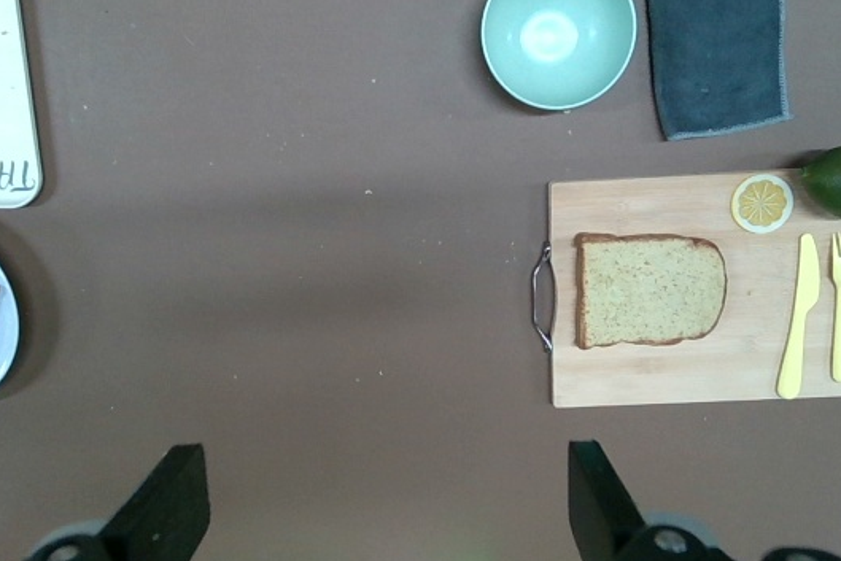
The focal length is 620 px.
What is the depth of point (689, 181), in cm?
59.5
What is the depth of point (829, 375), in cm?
62.8
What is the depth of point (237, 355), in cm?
65.3
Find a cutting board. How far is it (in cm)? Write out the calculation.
Location: (732, 364)
Opposite edges: (714, 175), (722, 399)
Size in the image = √((722 − 714)² + (399 − 175)²) = 224 px
Actual size ≈ 23.5 cm
Depth = focal length × actual size / size in the image = 620 × 23.5 / 224 = 65.0 cm
